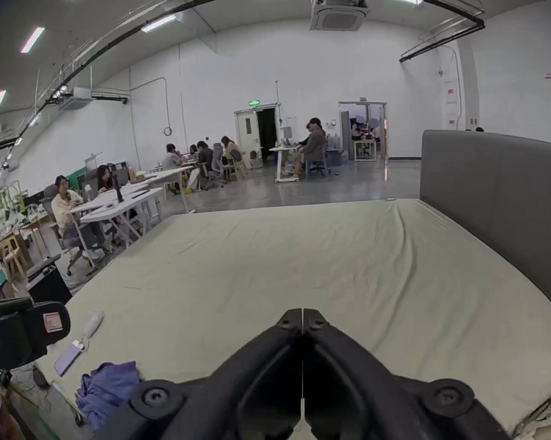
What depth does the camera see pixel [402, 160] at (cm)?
Approx. 638.9 cm

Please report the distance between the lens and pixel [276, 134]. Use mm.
Approx. 6681 mm

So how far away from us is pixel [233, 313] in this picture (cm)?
Approx. 61.0 cm

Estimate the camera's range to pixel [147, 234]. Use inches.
Approx. 52.6 in

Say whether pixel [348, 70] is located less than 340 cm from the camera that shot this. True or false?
False

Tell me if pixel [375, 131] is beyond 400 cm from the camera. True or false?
True

